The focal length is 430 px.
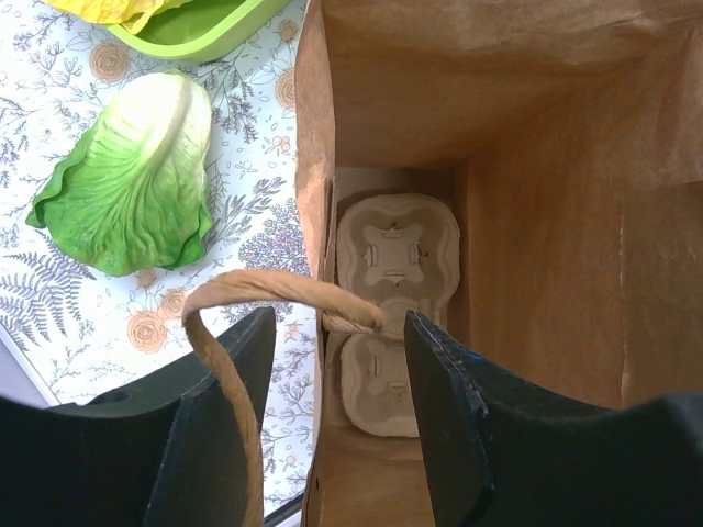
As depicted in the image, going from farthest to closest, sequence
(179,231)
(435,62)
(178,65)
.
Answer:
(178,65) → (179,231) → (435,62)

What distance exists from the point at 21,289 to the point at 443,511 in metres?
0.48

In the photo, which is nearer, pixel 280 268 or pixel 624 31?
pixel 624 31

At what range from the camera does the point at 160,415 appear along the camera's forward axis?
61mm

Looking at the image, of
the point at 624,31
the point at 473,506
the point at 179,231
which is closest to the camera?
the point at 473,506

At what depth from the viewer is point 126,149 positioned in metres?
0.33

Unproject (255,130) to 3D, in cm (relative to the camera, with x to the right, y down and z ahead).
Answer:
(-8.4, -13.2, 41.4)

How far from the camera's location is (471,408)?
0.07m

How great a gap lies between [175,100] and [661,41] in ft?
1.06

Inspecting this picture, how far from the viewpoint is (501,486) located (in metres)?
0.06

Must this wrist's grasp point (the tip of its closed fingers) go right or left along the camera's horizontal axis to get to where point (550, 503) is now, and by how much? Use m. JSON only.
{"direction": "right", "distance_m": 0.028}

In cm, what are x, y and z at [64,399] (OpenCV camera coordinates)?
(-28.6, 13.5, 43.8)

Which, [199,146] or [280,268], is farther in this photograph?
[280,268]

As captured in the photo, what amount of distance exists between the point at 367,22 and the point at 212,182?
310mm

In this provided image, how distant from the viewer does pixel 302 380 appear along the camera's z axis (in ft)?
1.41

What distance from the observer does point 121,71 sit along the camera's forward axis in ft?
1.35

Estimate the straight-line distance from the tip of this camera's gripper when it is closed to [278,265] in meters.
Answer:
0.28

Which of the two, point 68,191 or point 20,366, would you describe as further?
point 20,366

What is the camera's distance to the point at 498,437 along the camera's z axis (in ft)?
0.20

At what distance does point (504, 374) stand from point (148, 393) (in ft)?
0.23

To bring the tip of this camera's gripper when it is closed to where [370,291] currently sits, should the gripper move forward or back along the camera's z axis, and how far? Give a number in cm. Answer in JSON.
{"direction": "forward", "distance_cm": 24.4}

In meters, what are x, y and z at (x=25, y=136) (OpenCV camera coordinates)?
(-0.312, -0.129, 0.419)

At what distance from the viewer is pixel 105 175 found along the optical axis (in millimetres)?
325

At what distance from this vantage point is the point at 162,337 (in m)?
0.43

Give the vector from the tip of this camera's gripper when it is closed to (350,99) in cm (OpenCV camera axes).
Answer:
(0.5, -9.7, 5.2)

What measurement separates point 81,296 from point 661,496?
48.8cm
